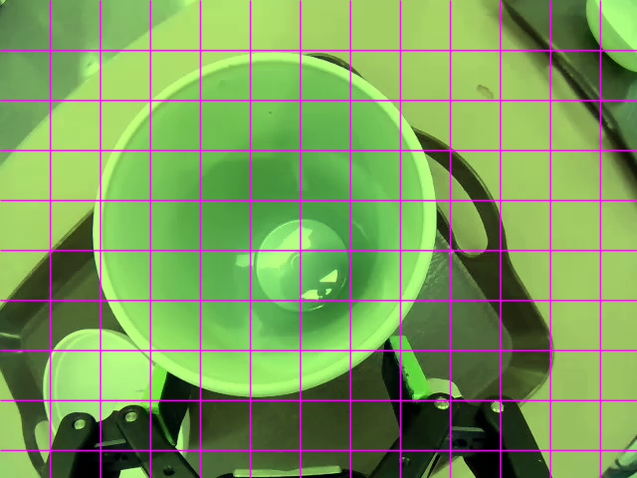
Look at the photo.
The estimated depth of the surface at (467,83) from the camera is 25.8 cm.
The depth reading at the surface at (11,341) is 24.2 cm.
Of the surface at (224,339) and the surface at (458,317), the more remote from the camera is the surface at (458,317).
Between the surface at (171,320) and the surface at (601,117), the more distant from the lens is the surface at (601,117).
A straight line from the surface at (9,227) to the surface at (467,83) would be 44.2 cm long.
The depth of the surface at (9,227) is 26.9 cm.
